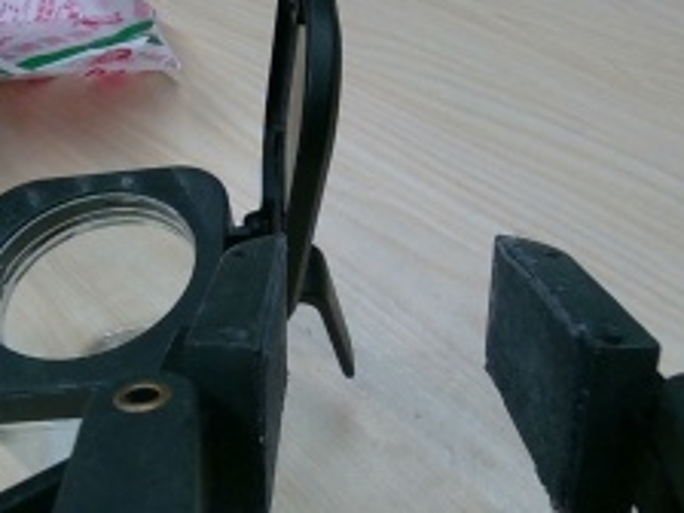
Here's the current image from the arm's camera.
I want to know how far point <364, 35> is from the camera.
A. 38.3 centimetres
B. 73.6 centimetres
A. 38.3 centimetres
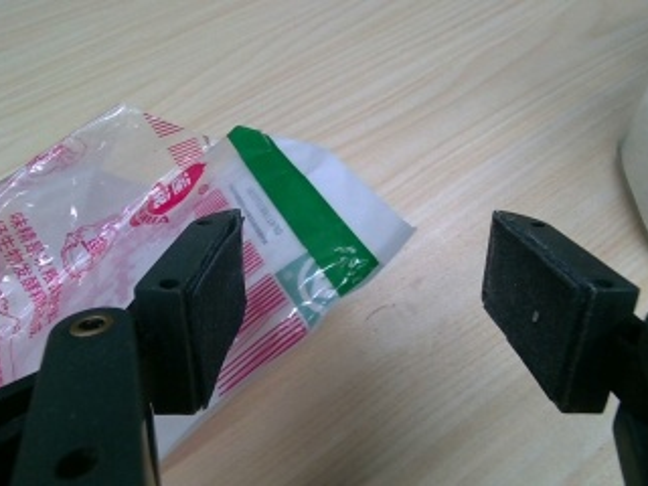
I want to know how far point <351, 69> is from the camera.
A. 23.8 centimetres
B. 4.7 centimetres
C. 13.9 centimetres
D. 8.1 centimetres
A. 23.8 centimetres
